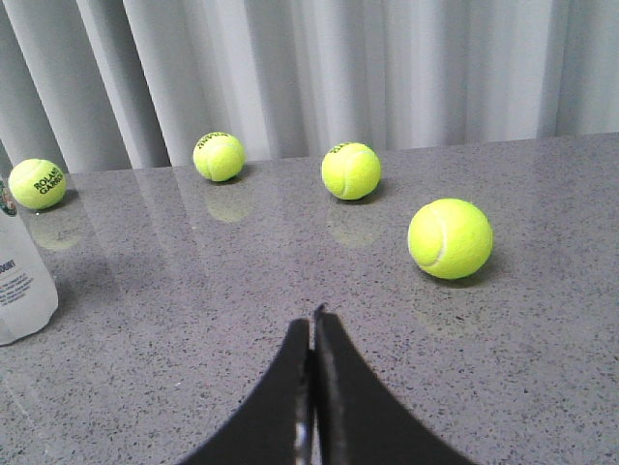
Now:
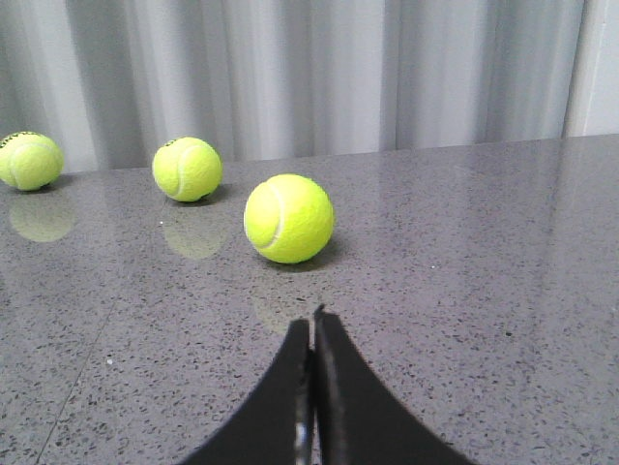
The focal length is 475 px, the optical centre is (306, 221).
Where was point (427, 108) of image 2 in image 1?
[599, 90]
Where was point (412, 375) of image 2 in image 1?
[565, 410]
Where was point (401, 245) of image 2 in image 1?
[560, 265]
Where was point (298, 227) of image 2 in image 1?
[459, 252]
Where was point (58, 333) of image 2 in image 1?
[268, 328]
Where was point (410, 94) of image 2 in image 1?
[579, 75]
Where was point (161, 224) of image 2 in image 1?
[329, 223]
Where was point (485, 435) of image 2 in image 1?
out of view
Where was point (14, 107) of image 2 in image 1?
[203, 104]
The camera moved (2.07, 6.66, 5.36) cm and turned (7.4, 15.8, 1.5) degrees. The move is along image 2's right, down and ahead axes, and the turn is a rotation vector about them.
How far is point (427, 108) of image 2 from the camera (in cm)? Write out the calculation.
In image 1: (599, 90)
Lens distortion: small
Corrected for the turn = (599, 90) rotated by (-7.4, -15.8, -1.5) degrees = (434, 160)
Disparity in y = 160 − 108 = 52 px
Pixels from centre = 160 − 221 = -61 px
Depth = (focal length × move down − pixels from centre × move ahead) ÷ disparity = (475 × 6.66 − (-61) × 5.36) ÷ 52 = (3163.5 − (-326.96)) ÷ 52 = 3490.46 ÷ 52 = 67.1 cm
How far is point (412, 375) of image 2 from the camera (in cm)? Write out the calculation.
In image 1: (565, 410)
Lens distortion: small
Corrected for the turn = (565, 410) rotated by (-7.4, -15.8, -1.5) degrees = (429, 456)
Disparity in y = 456 − 375 = 81 px
Pixels from centre = 456 − 221 = 235 px
Depth = (focal length × move down − pixels from centre × move ahead) ÷ disparity = (475 × 6.66 − 235 × 5.36) ÷ 81 = (3163.5 − 1259.6) ÷ 81 = 1903.9 ÷ 81 = 23.5 cm
